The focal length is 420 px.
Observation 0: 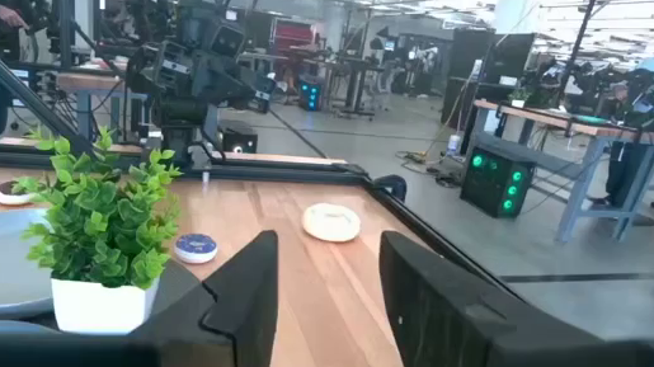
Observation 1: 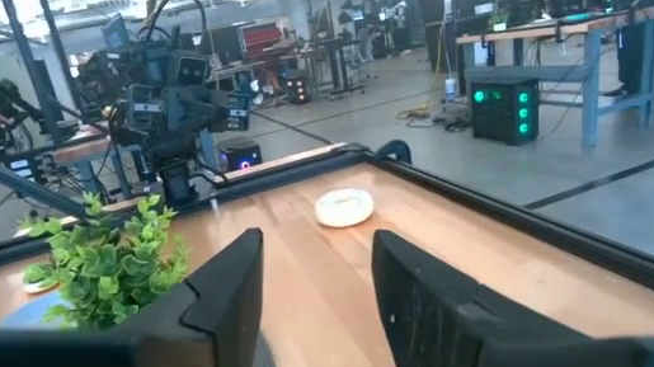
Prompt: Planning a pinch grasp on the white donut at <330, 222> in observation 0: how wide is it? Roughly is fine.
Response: around 3 inches

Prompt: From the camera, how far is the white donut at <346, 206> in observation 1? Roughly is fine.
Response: around 22 inches

